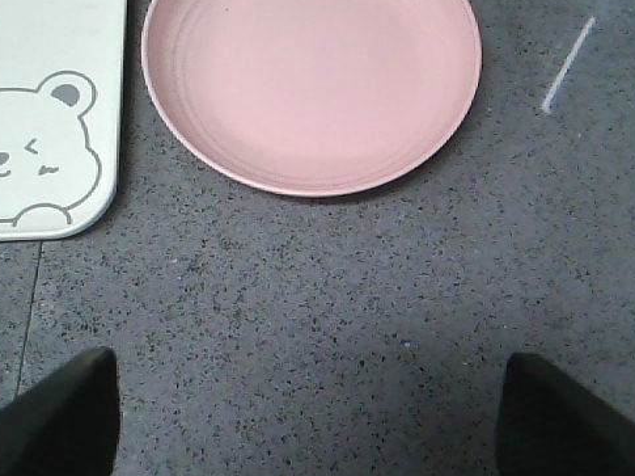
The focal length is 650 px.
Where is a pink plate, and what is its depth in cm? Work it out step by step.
Position in the image: (313, 67)
Edge pixels: (144, 69), (479, 69)
Size in the image = 479 - 144 = 335 px
Physical size ~ 19.4 cm
Depth = focal length * physical size / size in the image = 650 * 19.4 / 335 = 37.6 cm
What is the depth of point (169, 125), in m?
0.359
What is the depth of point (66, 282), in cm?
35.5
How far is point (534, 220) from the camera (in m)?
0.375
